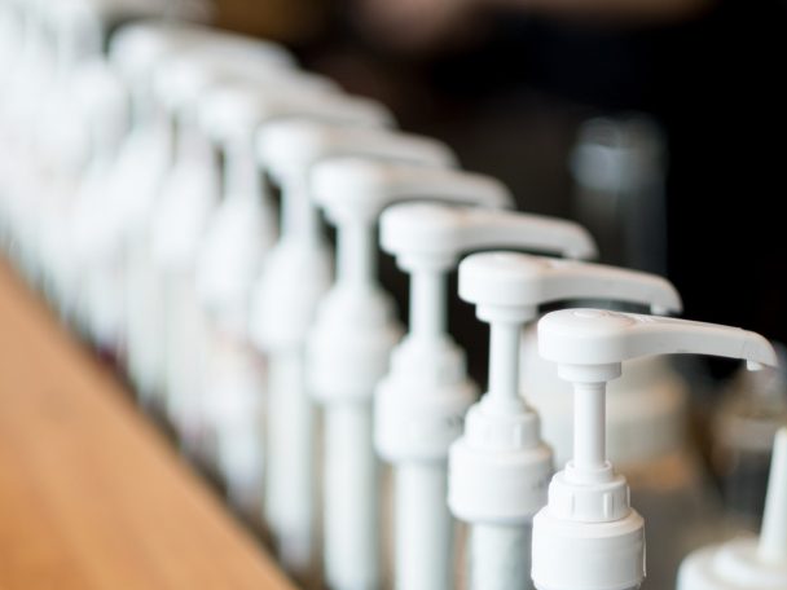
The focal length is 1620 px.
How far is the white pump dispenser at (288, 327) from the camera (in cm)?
68.9
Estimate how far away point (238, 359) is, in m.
0.750
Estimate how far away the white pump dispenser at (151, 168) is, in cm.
89.2
